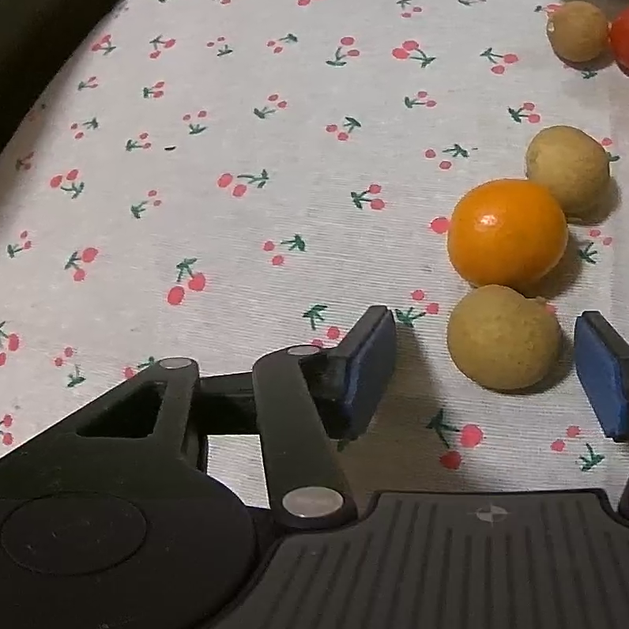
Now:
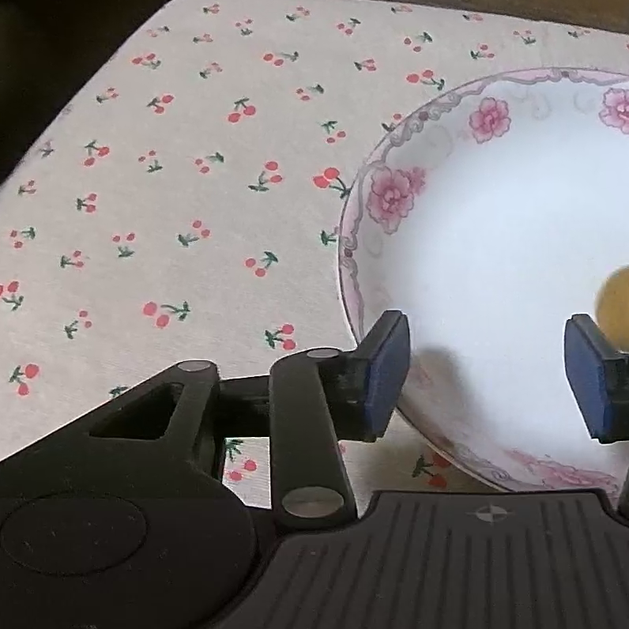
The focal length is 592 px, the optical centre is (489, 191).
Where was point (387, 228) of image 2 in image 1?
out of view
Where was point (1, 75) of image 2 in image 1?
out of view
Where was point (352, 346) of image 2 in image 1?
out of view
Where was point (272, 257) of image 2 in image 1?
out of view
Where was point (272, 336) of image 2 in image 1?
out of view
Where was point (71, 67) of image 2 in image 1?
out of view
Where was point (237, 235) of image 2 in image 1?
out of view
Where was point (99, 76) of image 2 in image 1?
out of view
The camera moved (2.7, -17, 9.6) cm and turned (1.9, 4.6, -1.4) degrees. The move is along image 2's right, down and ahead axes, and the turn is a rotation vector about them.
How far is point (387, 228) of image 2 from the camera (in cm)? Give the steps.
Match in image 1: out of view, so can't triangulate
Depth by eye ≈ 21.5 cm
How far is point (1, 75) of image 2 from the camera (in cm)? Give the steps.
Match in image 1: out of view, so can't triangulate
Depth by eye ≈ 25.7 cm
